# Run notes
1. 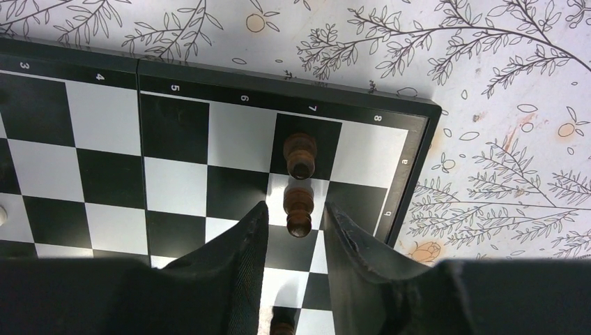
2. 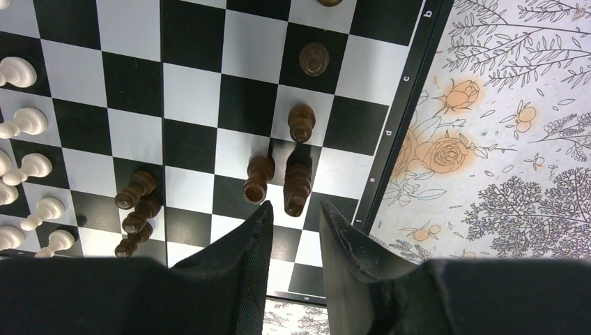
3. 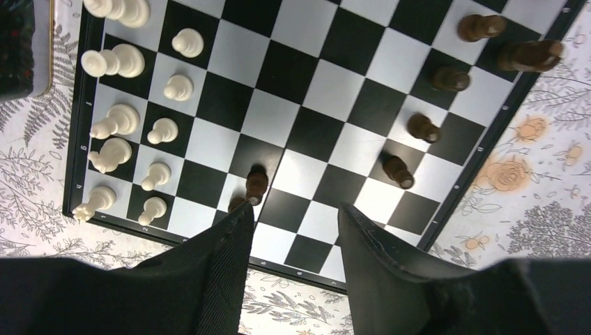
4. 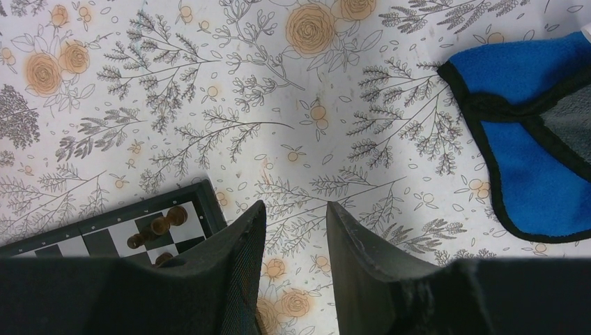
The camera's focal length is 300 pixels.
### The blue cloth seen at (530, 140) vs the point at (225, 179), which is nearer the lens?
I'd say the blue cloth seen at (530, 140).

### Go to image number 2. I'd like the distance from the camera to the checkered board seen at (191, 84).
The checkered board seen at (191, 84) sits about 16.6 cm away.

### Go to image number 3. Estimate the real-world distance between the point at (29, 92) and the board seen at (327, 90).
My estimate is 19.2 cm.

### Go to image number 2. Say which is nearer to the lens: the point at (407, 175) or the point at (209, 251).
The closer one is the point at (209, 251).

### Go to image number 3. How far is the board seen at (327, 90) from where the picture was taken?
It's 19.6 cm away.

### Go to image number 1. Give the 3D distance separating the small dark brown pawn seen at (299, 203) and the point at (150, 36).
It comes to 10.6 cm.

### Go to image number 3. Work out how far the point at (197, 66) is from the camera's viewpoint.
18.8 cm.

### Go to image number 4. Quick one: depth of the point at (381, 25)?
Maybe 22.6 cm.

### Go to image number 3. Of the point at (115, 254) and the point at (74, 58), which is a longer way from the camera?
Farther: the point at (115, 254)

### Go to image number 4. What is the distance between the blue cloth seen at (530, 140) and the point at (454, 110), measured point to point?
My estimate is 5.3 cm.

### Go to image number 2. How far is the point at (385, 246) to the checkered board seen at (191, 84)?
Roughly 17.9 cm in a straight line.

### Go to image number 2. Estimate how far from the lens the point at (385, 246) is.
The point at (385, 246) sits about 23.4 cm away.

